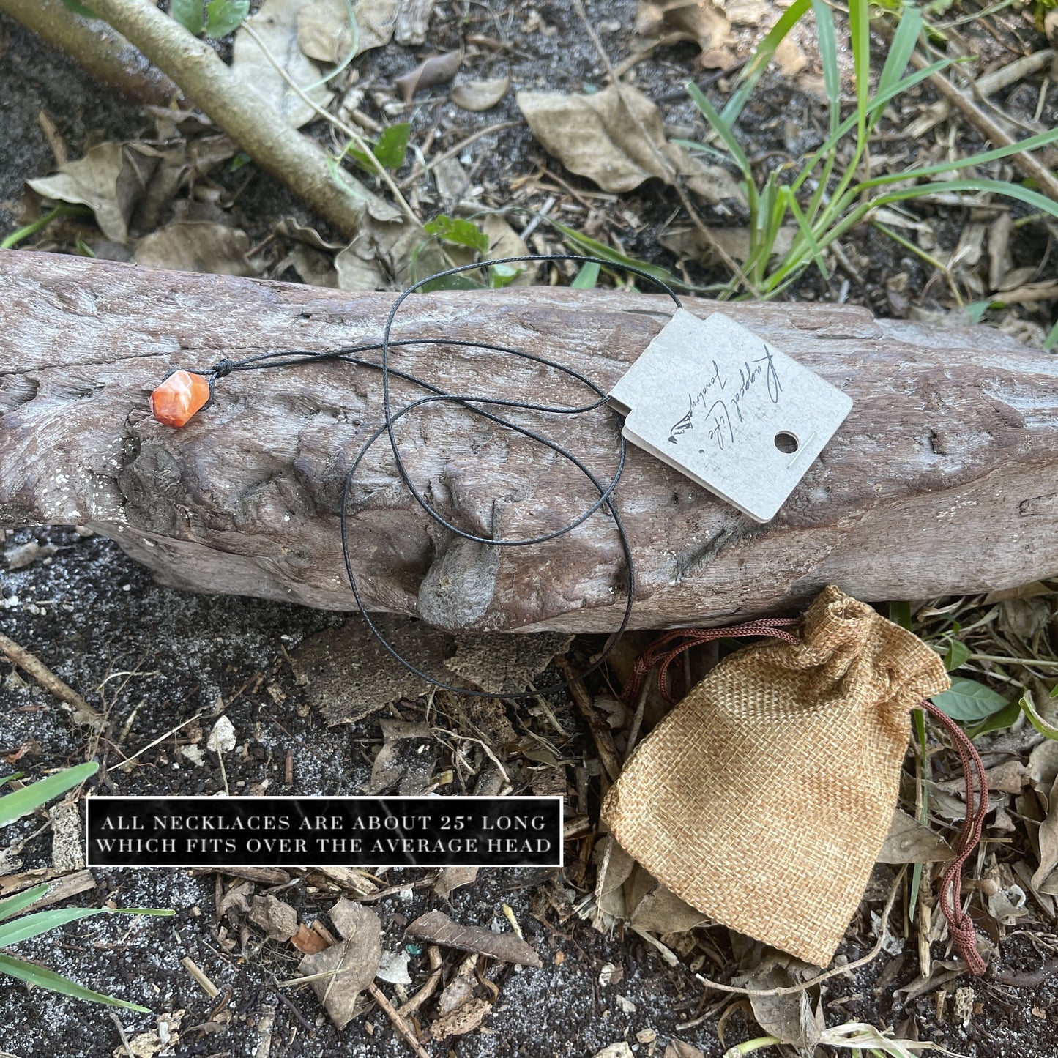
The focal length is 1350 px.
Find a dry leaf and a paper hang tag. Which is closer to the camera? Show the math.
Dry leaf: pixel (619, 140), depth ≈ 58.6 cm
Paper hang tag: pixel (728, 411), depth ≈ 42.2 cm
Compare the depths: 42.2 < 58.6
Closer to the camera: paper hang tag
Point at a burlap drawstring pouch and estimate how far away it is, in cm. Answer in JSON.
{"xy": [786, 777], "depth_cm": 43.0}
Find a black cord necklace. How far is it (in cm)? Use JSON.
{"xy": [477, 411], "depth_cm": 41.9}
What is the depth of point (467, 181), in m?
0.590
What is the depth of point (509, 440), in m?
0.416
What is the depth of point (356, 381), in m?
0.422
